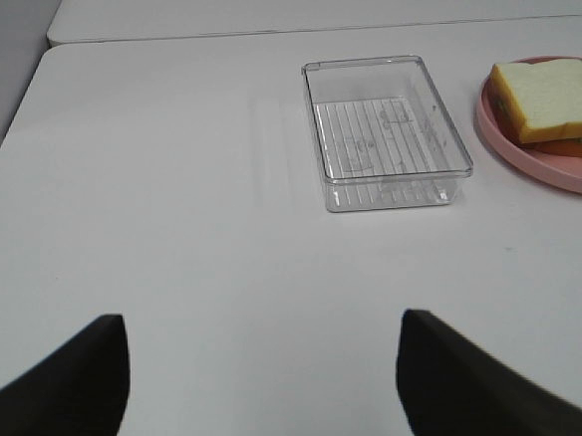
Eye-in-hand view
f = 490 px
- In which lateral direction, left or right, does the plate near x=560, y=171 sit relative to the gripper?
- Right
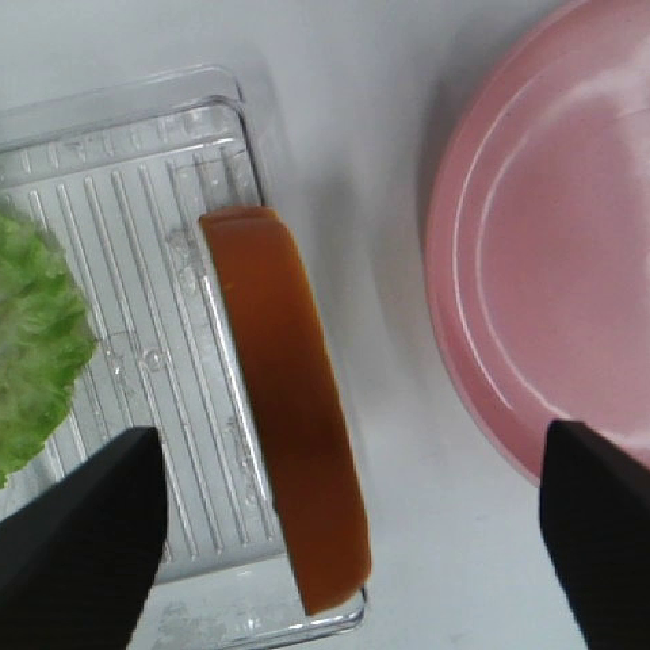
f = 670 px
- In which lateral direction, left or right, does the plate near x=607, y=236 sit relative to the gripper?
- Right
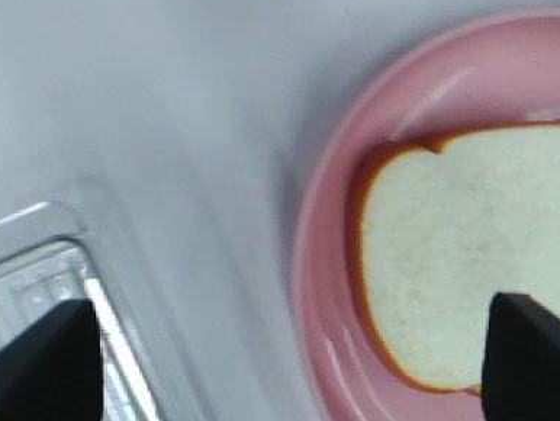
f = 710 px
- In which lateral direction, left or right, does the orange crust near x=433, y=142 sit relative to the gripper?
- Right
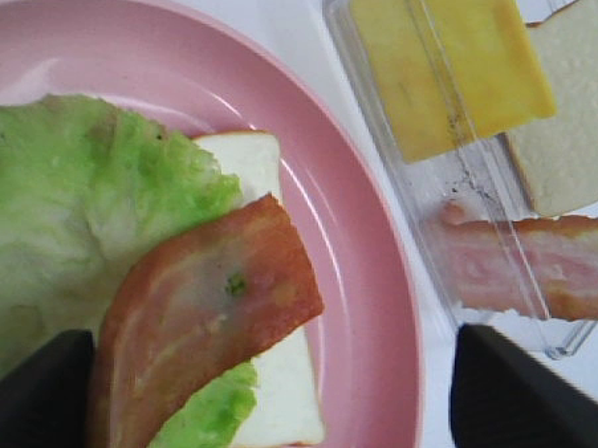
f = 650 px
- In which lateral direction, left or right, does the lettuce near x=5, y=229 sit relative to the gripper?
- Left
